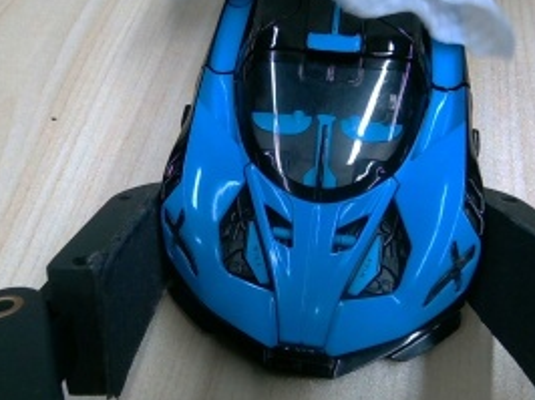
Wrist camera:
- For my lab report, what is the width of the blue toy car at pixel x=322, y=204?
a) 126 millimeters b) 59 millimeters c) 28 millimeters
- b)
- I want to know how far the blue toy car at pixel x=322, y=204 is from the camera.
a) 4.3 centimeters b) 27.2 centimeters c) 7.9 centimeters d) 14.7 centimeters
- c)
